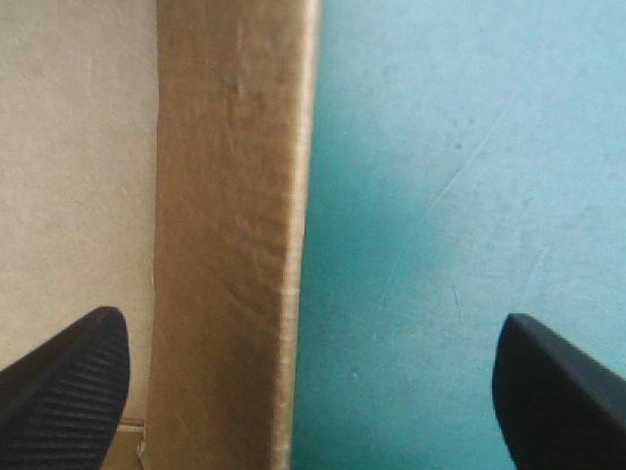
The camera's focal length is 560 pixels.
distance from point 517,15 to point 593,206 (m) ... 0.073
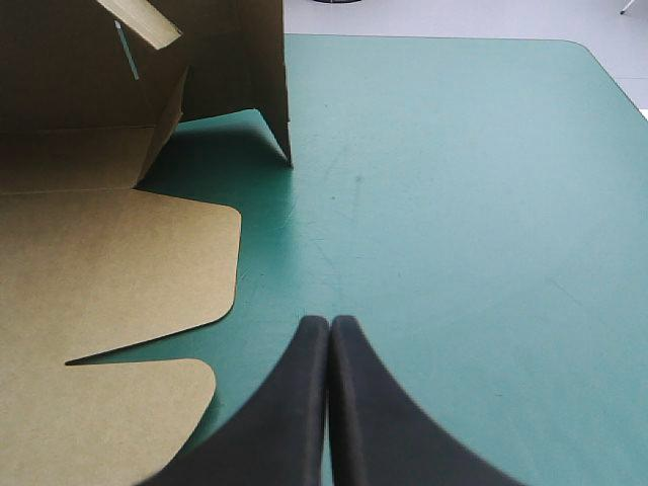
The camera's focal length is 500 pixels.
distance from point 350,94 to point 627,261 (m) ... 0.333
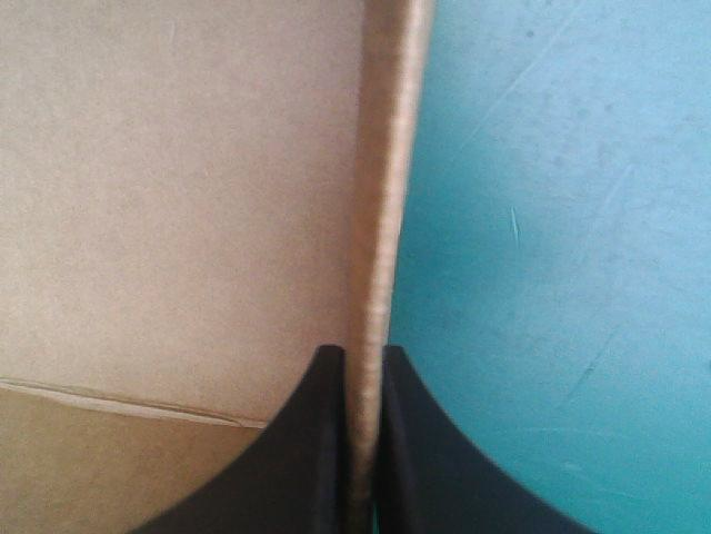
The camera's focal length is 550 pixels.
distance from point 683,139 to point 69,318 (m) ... 0.208
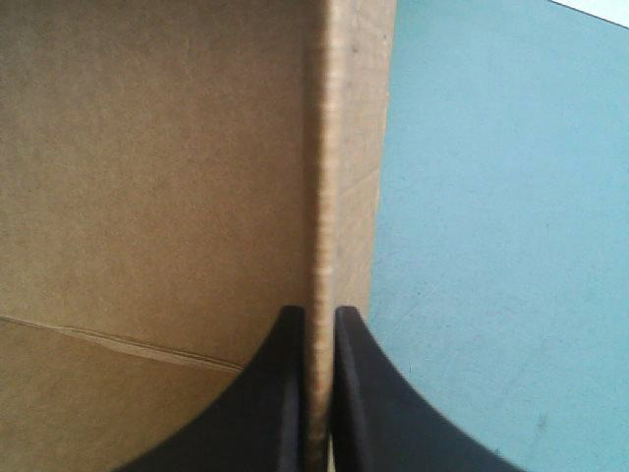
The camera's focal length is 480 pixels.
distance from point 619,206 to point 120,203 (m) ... 0.383
